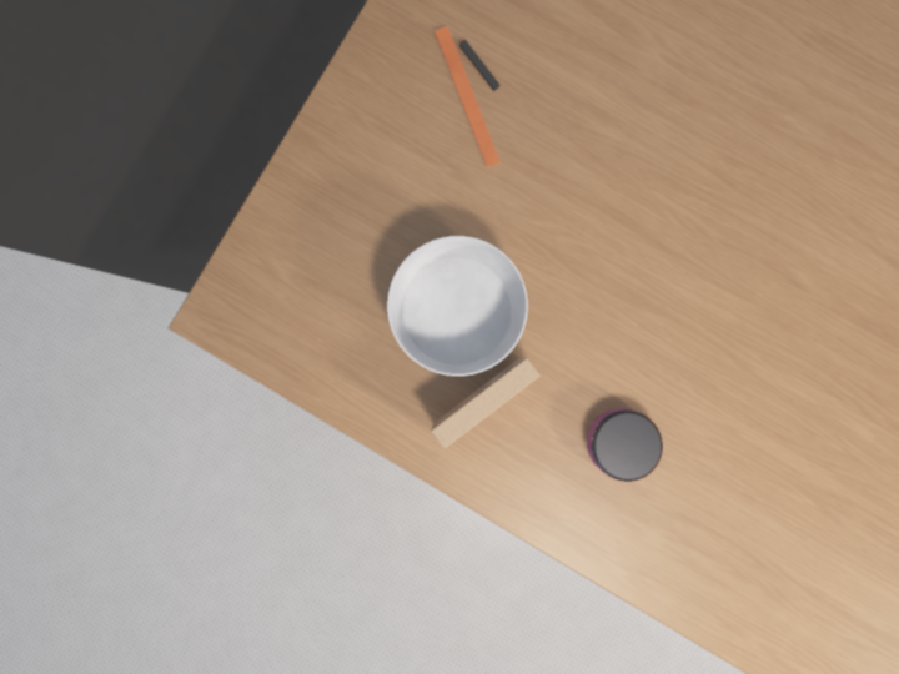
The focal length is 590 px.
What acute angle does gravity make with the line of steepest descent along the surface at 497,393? 90 deg
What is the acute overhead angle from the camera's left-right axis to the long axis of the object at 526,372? 37 deg
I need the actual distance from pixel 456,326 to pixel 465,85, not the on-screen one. 0.306 m
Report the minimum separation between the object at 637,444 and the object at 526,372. 0.096 m
